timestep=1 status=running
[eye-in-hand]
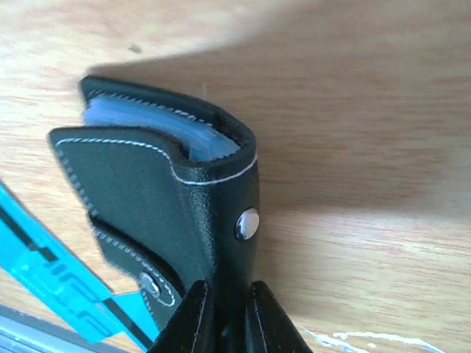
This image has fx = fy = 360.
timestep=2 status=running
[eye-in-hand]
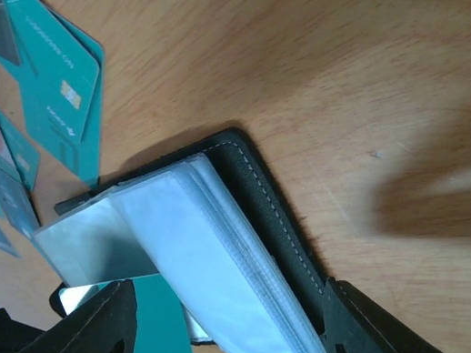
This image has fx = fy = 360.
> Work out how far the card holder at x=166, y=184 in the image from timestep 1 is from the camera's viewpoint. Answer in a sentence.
The distance between the lens and the card holder at x=166, y=184 in the image from timestep 1 is 0.084 m.
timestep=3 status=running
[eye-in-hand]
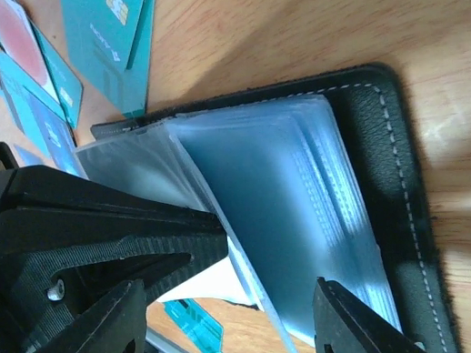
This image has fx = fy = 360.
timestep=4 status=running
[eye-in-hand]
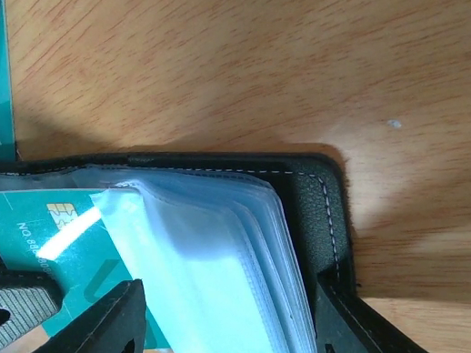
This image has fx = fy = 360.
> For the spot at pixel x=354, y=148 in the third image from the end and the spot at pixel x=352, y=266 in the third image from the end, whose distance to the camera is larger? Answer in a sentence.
In terms of distance to the camera, between the spot at pixel x=354, y=148 in the third image from the end and the spot at pixel x=352, y=266 in the third image from the end the larger belongs to the spot at pixel x=352, y=266 in the third image from the end.
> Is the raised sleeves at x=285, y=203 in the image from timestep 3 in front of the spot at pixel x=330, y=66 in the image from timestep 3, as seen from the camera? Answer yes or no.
No
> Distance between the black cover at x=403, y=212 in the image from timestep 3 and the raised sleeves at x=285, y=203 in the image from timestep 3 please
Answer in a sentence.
The straight-line distance between the black cover at x=403, y=212 in the image from timestep 3 and the raised sleeves at x=285, y=203 in the image from timestep 3 is 0.031 m.
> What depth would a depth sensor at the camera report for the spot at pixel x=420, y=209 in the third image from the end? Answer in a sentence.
The distance from the camera to the spot at pixel x=420, y=209 in the third image from the end comes out to 0.090 m.
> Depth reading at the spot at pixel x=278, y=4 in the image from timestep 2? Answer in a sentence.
Relative to the camera, the spot at pixel x=278, y=4 in the image from timestep 2 sits at a depth of 0.082 m.
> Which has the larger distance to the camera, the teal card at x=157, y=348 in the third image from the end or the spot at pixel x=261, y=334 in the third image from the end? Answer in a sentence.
Checking the teal card at x=157, y=348 in the third image from the end against the spot at pixel x=261, y=334 in the third image from the end, the farther from the camera turns out to be the teal card at x=157, y=348 in the third image from the end.
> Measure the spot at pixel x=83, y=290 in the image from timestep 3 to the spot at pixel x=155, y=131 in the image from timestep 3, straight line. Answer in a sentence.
Going straight from the spot at pixel x=83, y=290 in the image from timestep 3 to the spot at pixel x=155, y=131 in the image from timestep 3 covers 0.069 m.
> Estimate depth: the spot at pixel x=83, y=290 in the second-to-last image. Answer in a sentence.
The spot at pixel x=83, y=290 in the second-to-last image sits 0.140 m from the camera.
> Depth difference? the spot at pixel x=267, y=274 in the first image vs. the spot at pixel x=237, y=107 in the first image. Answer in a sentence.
The distance from the camera to the spot at pixel x=267, y=274 in the first image exceeds that to the spot at pixel x=237, y=107 in the first image by 0.034 m.
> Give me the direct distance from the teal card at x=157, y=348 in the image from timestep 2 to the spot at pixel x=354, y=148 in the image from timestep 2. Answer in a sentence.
The vector from the teal card at x=157, y=348 in the image from timestep 2 to the spot at pixel x=354, y=148 in the image from timestep 2 has a length of 0.142 m.
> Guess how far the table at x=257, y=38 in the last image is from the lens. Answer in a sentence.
The depth of the table at x=257, y=38 in the last image is 0.065 m.
